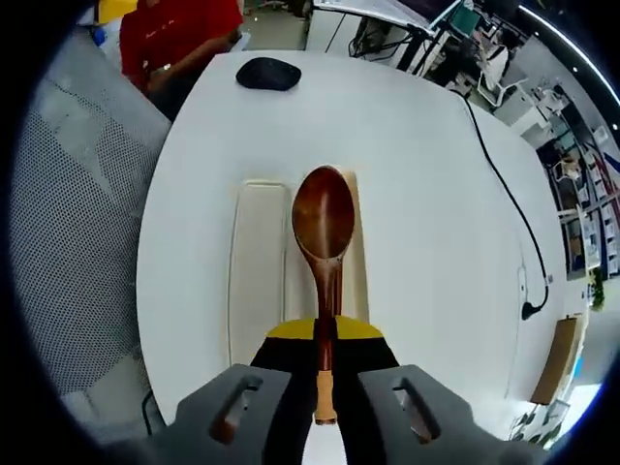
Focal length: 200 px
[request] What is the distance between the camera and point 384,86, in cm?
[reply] 29.4 centimetres
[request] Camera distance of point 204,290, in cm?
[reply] 16.4 centimetres
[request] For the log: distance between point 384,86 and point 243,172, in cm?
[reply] 29.5 centimetres
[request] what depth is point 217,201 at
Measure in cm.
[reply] 18.9 centimetres
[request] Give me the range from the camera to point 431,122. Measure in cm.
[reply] 28.7 centimetres
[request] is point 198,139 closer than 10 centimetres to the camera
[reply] no
